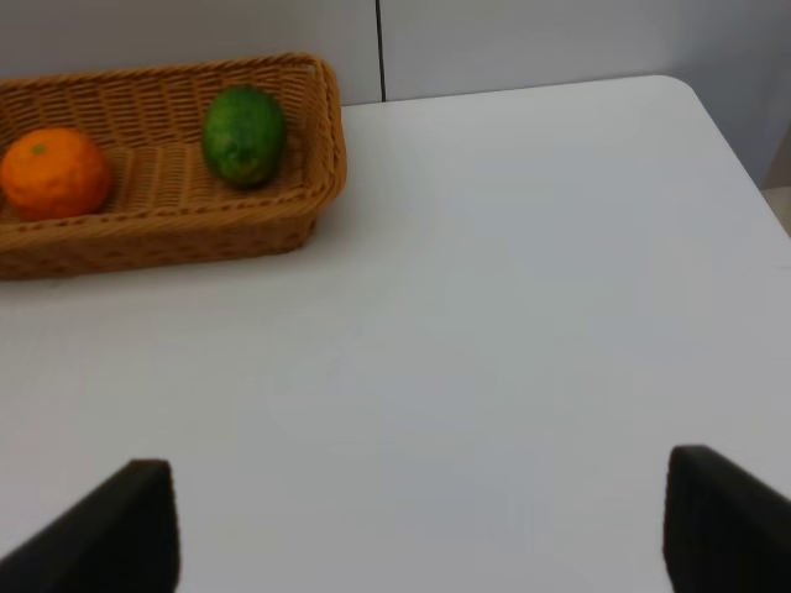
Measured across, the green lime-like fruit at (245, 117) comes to 5 cm.
